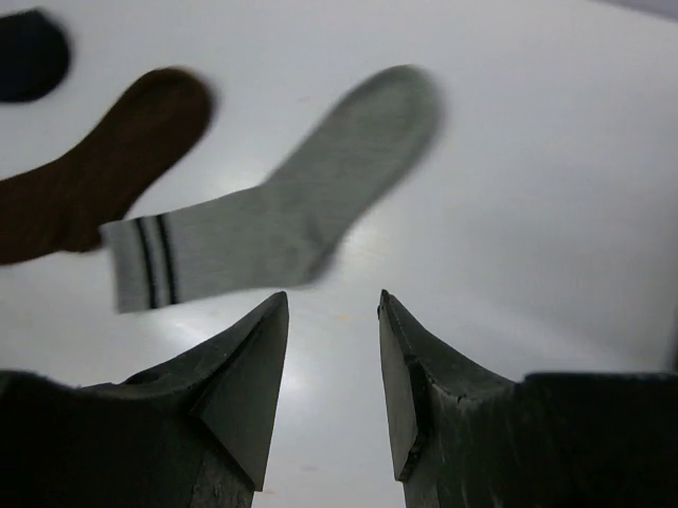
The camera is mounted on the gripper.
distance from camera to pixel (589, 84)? 30.3 cm
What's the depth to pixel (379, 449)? 31.5 cm
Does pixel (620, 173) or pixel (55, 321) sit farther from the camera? Pixel (55, 321)
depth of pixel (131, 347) 36.1 cm
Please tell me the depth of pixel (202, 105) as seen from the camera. 35.1 cm
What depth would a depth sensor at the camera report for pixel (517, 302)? 30.4 cm
